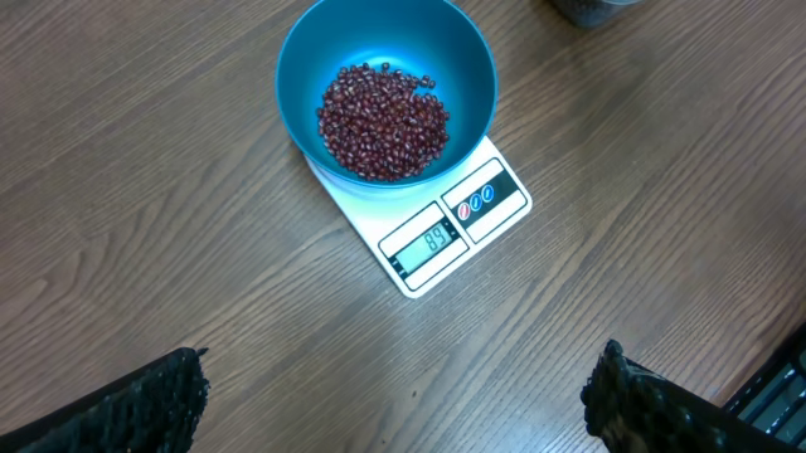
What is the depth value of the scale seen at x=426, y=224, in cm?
37.5 centimetres.

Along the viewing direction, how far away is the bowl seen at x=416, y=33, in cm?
35.7 centimetres.

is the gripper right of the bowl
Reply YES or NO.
NO.

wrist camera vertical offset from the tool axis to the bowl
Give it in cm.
Up 6.8 centimetres.

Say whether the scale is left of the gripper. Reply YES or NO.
NO.

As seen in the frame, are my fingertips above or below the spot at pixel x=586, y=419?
Above.

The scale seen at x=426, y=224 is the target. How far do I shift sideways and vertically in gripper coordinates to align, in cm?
Right 2.0 centimetres, then down 9.1 centimetres.

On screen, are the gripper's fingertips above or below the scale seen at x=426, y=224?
Below.

